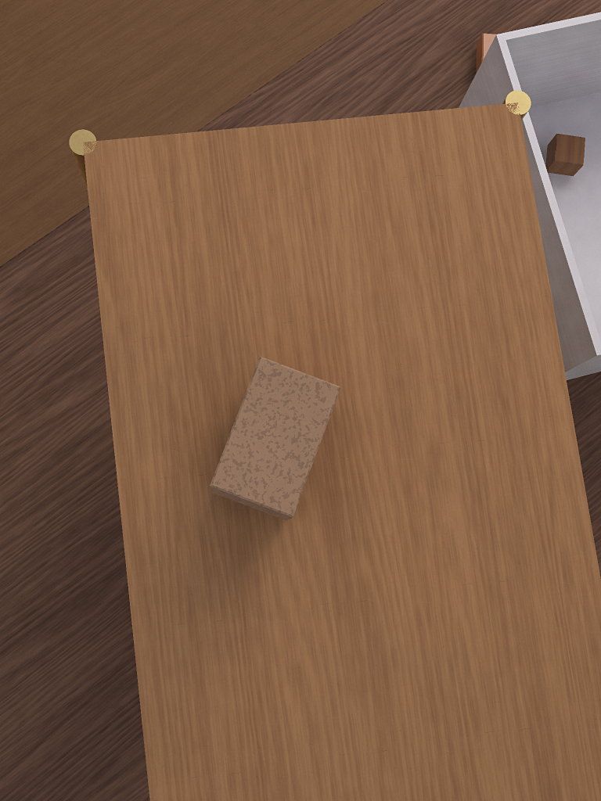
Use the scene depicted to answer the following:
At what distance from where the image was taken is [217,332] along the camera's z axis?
1.542 ft

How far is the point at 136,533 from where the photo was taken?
1.483ft

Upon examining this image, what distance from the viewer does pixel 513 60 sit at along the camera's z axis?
2.910 feet

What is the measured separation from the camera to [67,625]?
35.44 inches

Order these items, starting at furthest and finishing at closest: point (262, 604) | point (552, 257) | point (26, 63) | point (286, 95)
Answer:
point (26, 63) > point (286, 95) > point (552, 257) > point (262, 604)

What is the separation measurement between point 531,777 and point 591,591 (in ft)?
0.302

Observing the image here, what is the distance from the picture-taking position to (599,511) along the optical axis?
954 mm

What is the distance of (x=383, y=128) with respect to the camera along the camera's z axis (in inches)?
19.40

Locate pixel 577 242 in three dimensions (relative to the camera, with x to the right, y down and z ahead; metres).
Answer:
(0.291, -0.167, 0.994)

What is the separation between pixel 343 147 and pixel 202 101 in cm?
146.3

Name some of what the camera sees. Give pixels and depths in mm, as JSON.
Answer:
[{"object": "block", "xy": [565, 154], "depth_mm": 975}]

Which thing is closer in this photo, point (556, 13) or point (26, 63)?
point (556, 13)

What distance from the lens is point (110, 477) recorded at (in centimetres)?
92.4

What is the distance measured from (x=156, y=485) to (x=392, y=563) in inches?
4.74

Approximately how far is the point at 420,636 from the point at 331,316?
0.533 feet

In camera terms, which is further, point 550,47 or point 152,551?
point 550,47

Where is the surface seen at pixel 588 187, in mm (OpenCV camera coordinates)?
(306, -226, 1004)

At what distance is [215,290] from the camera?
1.552 feet
